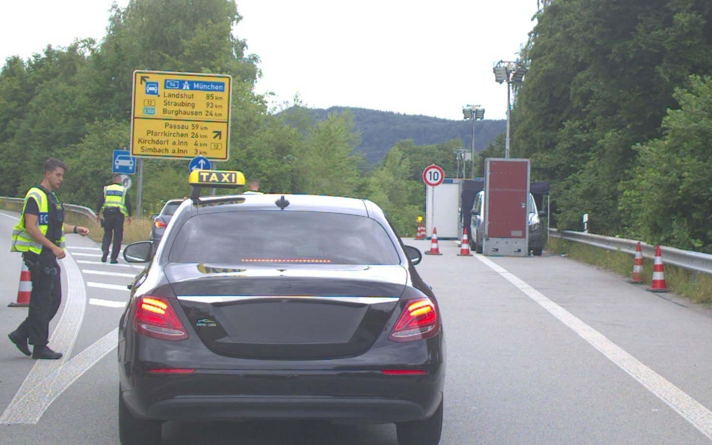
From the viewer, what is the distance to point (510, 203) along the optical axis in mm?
45913

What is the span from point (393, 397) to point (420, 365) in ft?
0.72

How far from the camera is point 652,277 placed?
31000mm

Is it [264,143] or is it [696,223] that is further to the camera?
[264,143]

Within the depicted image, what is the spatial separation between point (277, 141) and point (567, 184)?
12.3 metres

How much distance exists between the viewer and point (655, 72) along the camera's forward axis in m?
47.5

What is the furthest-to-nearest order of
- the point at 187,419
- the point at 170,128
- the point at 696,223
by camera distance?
the point at 170,128 > the point at 696,223 > the point at 187,419

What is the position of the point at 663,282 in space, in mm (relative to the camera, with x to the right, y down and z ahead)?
(5592, 1084, 30246)

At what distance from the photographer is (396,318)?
862 centimetres

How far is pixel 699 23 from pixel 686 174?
15.2 metres

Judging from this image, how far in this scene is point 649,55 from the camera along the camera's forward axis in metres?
45.8

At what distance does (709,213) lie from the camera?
29.4m

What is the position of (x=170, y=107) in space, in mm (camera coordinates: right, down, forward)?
(-6257, -3843, 56148)

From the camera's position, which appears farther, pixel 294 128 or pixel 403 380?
pixel 294 128

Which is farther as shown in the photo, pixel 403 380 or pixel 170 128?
pixel 170 128

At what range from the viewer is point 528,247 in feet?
150

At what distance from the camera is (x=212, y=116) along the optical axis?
5632 centimetres

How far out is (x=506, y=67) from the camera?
1808 inches

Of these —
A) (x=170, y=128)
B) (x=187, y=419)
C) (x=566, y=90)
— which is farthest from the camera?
(x=566, y=90)

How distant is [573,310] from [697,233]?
7.72 metres

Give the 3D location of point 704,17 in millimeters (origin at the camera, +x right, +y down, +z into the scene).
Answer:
(9234, -5397, 43984)

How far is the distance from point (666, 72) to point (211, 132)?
17009 mm

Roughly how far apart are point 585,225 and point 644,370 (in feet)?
118
